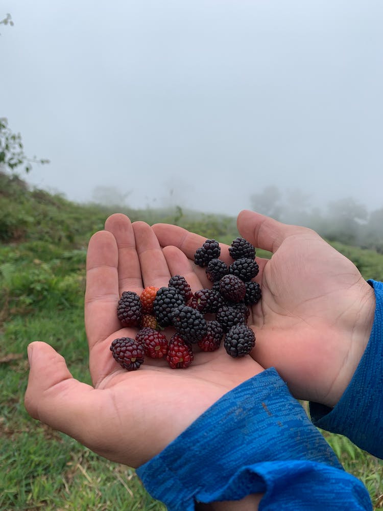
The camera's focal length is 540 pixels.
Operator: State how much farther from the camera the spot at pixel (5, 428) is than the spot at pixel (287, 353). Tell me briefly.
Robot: Approximately 2.9 in.
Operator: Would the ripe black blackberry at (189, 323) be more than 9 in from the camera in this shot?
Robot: yes
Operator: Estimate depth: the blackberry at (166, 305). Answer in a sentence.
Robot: The camera is 11.7 in from the blackberry at (166, 305).
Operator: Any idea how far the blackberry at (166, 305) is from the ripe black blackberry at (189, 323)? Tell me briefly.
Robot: roughly 0.8 in
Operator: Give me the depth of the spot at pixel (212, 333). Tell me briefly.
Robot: About 11.3 in from the camera.
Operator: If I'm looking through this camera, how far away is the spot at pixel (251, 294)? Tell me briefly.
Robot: Looks like 12.4 in.
